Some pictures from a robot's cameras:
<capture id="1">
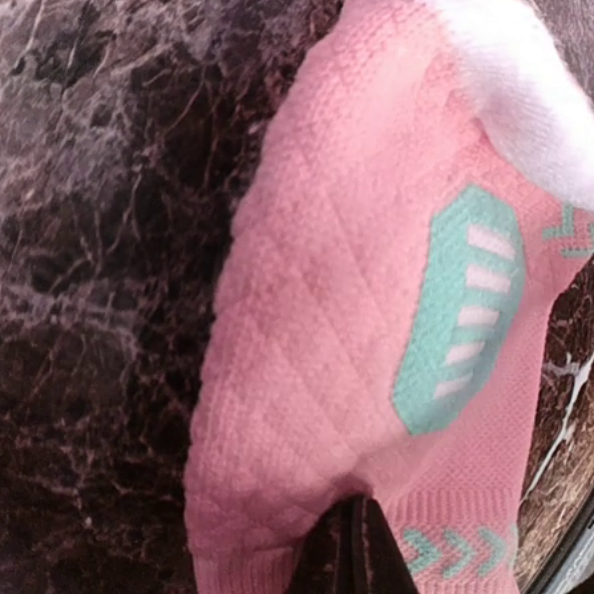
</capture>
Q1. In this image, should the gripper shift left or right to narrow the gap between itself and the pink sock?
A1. right

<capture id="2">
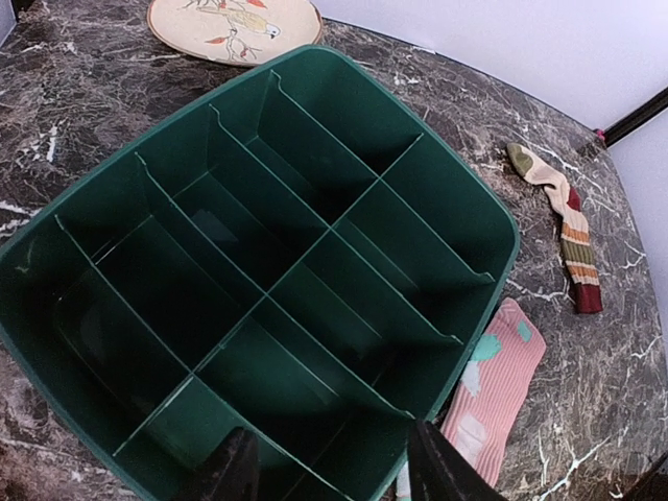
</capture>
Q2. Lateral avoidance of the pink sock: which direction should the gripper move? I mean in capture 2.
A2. left

